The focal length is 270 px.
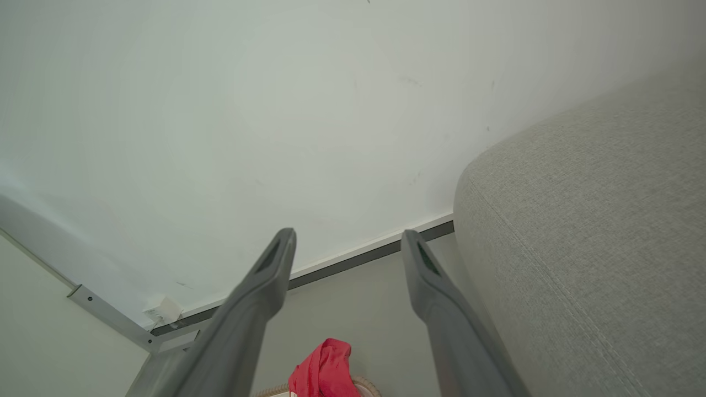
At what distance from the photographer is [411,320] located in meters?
0.629

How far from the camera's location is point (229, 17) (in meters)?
0.503

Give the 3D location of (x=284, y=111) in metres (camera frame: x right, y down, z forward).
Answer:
(-0.151, -0.245, 0.597)

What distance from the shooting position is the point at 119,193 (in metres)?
0.719

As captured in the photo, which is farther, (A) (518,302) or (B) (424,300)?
(A) (518,302)

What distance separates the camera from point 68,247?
82.7 centimetres

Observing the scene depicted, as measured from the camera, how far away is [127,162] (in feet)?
2.196

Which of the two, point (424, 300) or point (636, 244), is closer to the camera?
point (424, 300)

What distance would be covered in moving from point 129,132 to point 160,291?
577mm

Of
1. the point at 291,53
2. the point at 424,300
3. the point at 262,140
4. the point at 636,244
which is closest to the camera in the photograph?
the point at 424,300

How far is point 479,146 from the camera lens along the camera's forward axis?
636mm

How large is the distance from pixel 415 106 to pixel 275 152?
0.343 m

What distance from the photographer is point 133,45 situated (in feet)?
1.729

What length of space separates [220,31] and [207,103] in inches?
5.86

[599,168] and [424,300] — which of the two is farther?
[599,168]

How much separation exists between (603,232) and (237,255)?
2.790ft

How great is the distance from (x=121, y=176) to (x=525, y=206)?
89.9 centimetres

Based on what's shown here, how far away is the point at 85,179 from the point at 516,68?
1094 mm

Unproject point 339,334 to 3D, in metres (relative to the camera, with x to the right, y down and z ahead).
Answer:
(-0.031, 0.296, 0.686)

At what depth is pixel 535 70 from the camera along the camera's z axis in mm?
544

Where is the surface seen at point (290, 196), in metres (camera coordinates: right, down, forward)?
(-0.163, -0.065, 0.717)

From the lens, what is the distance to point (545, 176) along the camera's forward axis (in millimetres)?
287

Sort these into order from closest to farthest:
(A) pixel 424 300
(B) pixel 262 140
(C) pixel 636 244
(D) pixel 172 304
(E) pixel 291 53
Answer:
(A) pixel 424 300 < (C) pixel 636 244 < (E) pixel 291 53 < (B) pixel 262 140 < (D) pixel 172 304
